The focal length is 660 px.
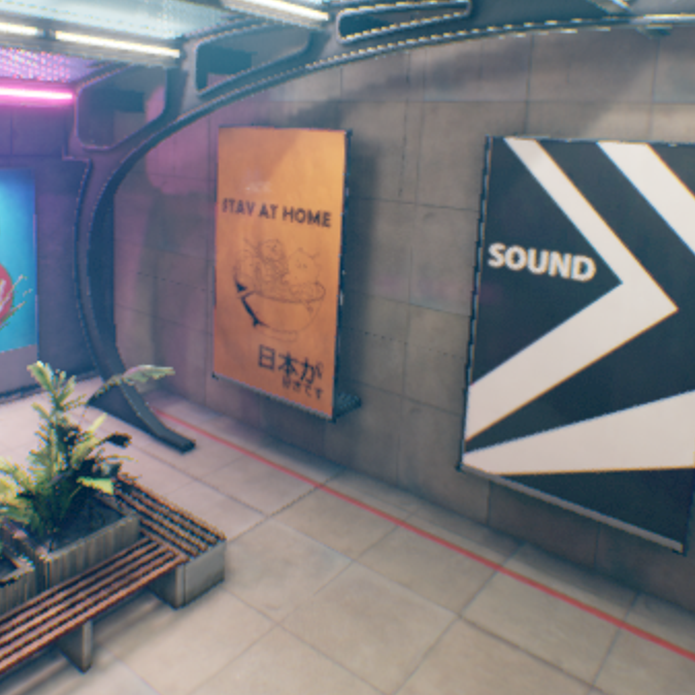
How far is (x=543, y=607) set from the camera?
8679 millimetres

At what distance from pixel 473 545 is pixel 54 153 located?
10.3 meters

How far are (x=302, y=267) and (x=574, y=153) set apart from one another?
14.2ft

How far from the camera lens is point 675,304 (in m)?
7.19

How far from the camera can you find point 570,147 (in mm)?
7365

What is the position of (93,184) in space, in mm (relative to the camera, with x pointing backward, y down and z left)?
(-11682, -3070, 4736)

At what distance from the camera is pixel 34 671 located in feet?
23.4

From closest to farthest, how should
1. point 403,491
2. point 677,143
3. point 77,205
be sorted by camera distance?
point 677,143
point 403,491
point 77,205

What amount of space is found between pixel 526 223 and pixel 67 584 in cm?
654

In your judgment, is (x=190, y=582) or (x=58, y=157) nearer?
(x=190, y=582)

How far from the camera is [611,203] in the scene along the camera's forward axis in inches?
287

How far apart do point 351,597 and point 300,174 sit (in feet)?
18.8

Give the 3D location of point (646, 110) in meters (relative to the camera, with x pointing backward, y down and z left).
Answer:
(-7.59, -2.82, -3.49)

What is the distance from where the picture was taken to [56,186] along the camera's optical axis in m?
12.6

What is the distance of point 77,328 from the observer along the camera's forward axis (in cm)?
1395

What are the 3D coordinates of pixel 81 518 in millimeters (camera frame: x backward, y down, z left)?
(-8133, 1968, 3203)

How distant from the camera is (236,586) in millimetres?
8555

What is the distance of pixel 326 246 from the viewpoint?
31.8 ft

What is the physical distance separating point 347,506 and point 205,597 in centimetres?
274

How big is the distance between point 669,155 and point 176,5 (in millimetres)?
9260

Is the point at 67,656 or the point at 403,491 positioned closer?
the point at 67,656

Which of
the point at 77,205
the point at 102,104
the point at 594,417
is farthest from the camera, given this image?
the point at 77,205
